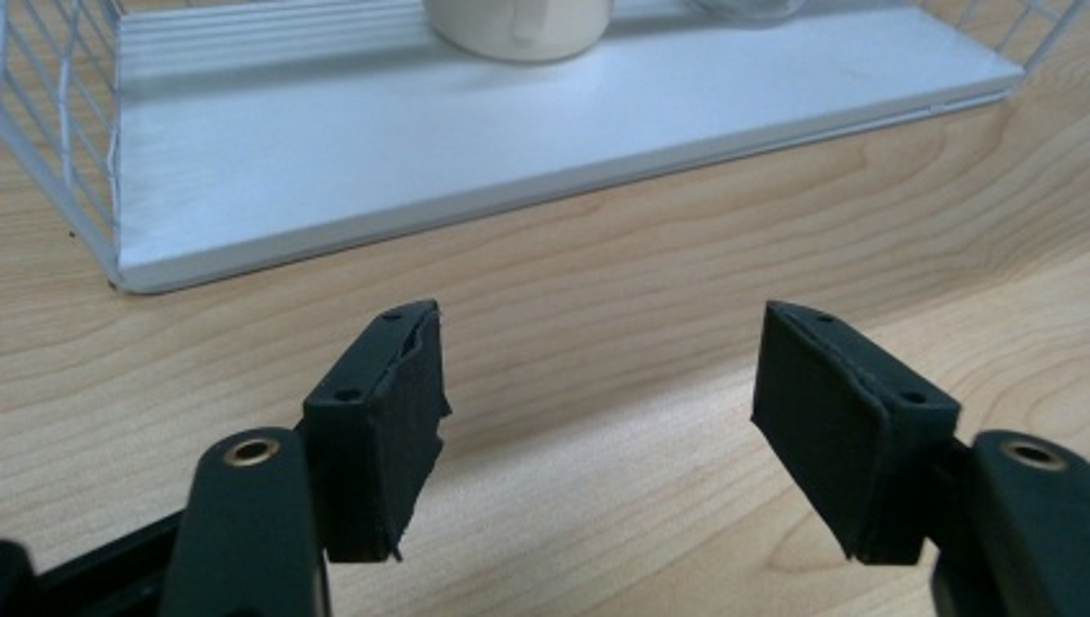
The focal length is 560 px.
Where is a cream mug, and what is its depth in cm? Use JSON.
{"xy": [523, 32], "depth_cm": 22.1}
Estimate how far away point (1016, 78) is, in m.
0.277
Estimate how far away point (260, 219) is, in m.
0.170
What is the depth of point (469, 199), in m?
0.189
